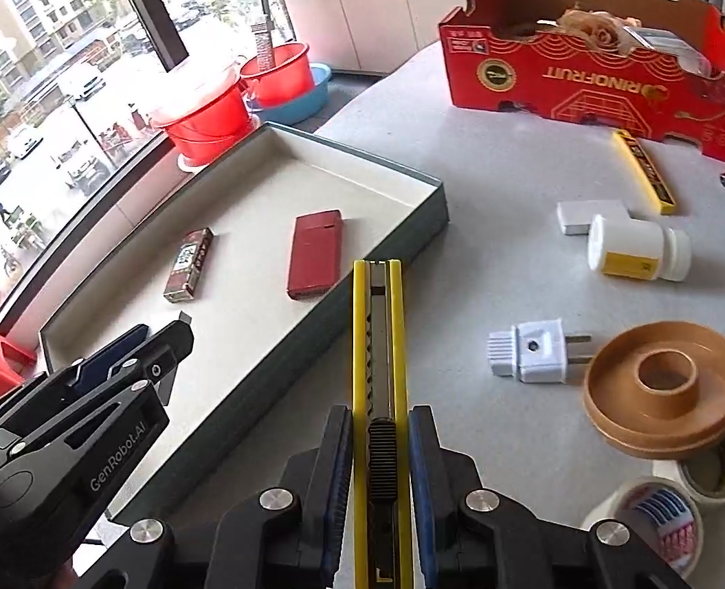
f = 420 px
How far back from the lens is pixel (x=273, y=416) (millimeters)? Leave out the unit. 235
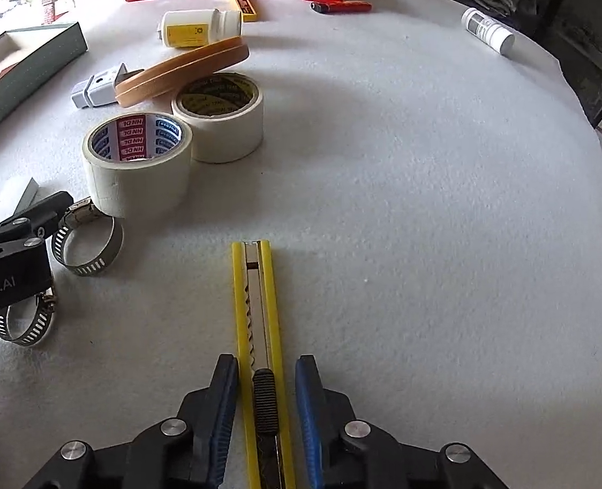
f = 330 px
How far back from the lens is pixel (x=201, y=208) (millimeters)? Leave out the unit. 155
